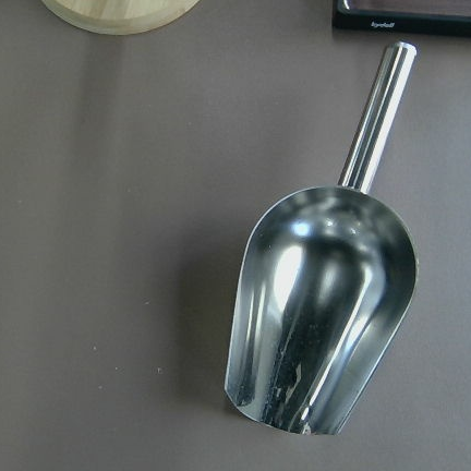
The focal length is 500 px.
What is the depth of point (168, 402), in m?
0.313
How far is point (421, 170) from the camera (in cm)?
33.8
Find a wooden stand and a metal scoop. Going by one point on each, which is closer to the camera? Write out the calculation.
Wooden stand: at (104, 3), depth ≈ 36.5 cm
Metal scoop: at (329, 270), depth ≈ 30.3 cm
Depths: 30.3 < 36.5
Closer to the camera: metal scoop
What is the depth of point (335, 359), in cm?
29.1
